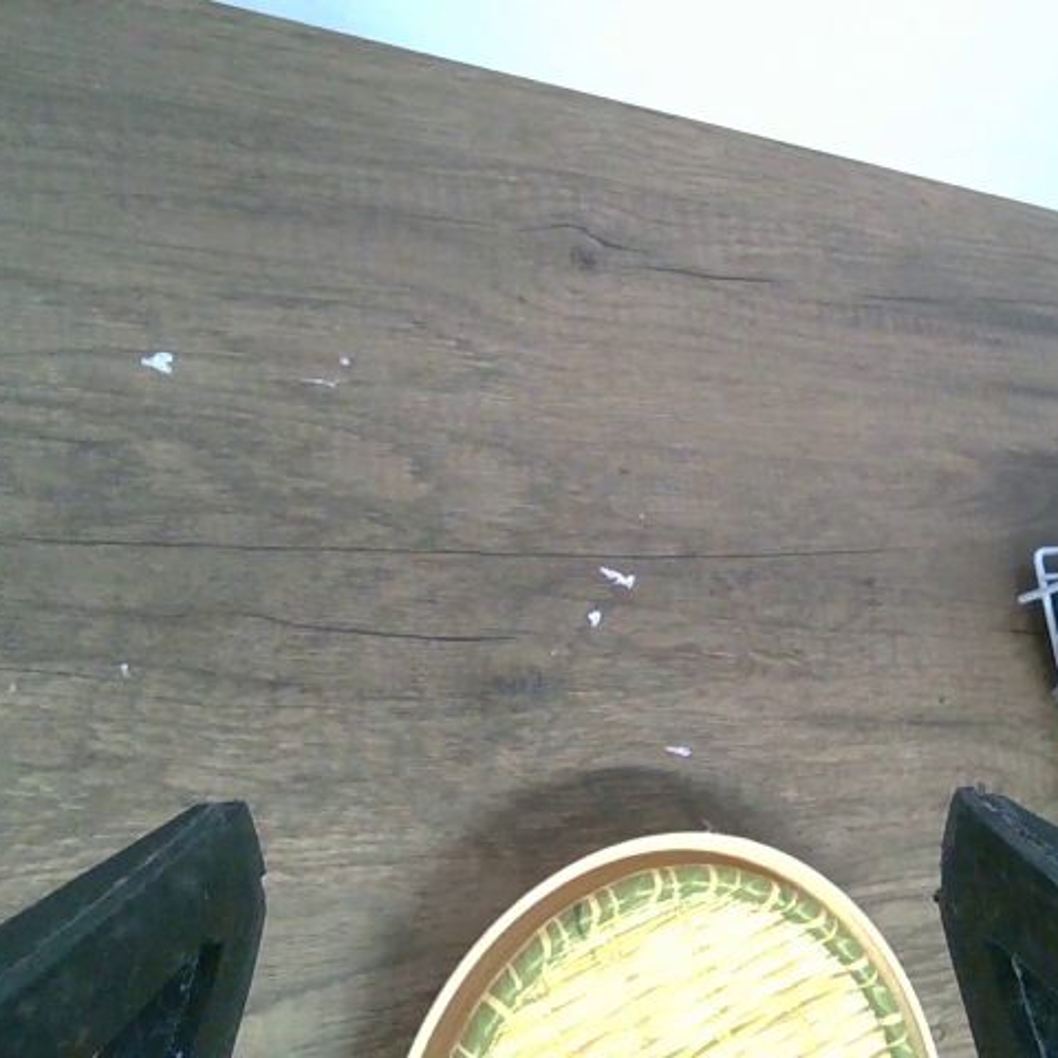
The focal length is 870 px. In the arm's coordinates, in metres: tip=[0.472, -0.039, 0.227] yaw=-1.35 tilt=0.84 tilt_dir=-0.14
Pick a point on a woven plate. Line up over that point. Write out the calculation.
Woven plate: pixel (677, 946)
Going straight down, the gripper lands at: (364, 843)
Error right in the image ≈ 0.103 m
Error up in the image ≈ -0.034 m
Image right, in the arm's axes = (cos(yaw), sin(yaw)) = (cos(-1.35), sin(-1.35)) = (0.219, -0.976)
Image up, in the arm's axes = (-sin(yaw), cos(yaw)) = (0.976, 0.219)
Move = error right × image right + error up × image up = 0.103 × (0.219, -0.976) + (-0.034) × (0.976, 0.219) = (-0.011, -0.108) m
Target = tip + move = (0.472, -0.039) + (-0.011, -0.108) = (0.461, -0.147) m
Length of the move = √((-0.011)² + (-0.108)²) = 0.109 m
Lined up already (within 0.02 m)? 0.109 ≥ 0.02, so no
